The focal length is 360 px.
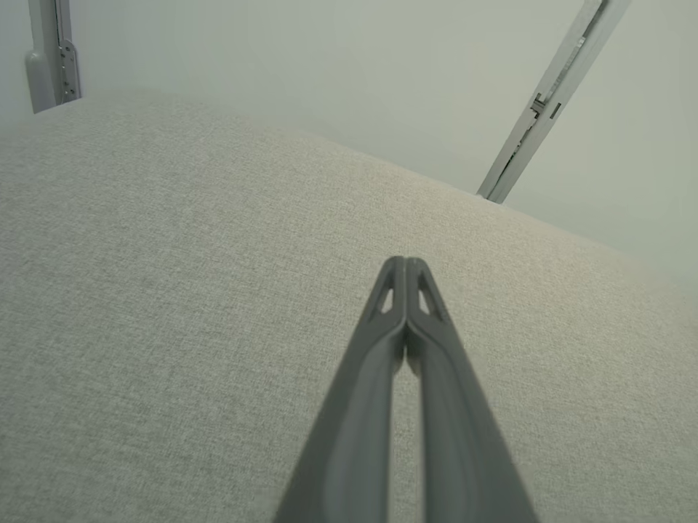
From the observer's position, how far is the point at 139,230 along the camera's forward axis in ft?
0.853

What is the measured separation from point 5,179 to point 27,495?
221mm

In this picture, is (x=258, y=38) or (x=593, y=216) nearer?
(x=258, y=38)

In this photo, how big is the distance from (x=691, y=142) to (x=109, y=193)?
1039 millimetres

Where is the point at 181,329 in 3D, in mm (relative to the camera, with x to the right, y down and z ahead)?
(-95, 39, 216)

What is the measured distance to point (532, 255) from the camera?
15.47 inches

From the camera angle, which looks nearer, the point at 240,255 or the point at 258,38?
the point at 240,255

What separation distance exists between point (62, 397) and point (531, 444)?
0.261 meters

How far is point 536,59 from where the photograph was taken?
25.87 inches

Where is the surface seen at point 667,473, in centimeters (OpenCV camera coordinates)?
(23.2, 15.7, 22.9)

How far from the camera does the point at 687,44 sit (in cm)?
58.1

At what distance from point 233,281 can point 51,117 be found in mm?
279

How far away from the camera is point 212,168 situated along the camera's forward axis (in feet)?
1.115

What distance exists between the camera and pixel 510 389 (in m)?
0.243

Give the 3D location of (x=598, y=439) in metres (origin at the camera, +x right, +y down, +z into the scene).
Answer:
(0.178, 0.129, 0.233)

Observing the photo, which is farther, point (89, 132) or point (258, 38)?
point (258, 38)

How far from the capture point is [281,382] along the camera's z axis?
209 mm

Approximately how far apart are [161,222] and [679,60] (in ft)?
3.068

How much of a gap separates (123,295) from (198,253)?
0.052 metres

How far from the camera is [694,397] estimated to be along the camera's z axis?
0.290 m

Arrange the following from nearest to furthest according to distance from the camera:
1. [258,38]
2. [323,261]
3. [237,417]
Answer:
[237,417]
[323,261]
[258,38]

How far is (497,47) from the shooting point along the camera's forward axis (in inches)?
25.92

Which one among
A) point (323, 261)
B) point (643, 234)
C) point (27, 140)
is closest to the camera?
point (323, 261)
